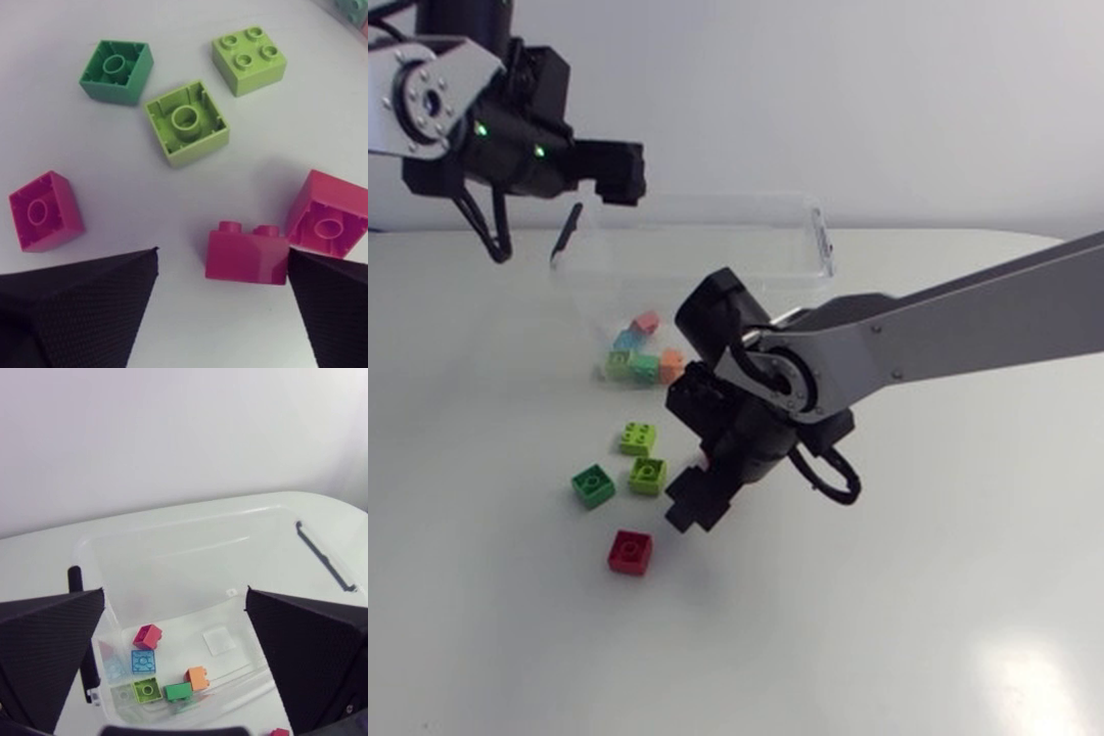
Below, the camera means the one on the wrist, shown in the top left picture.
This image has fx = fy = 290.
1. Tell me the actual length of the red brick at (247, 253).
32 mm end to end.
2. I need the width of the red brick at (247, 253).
20 mm, roughly.
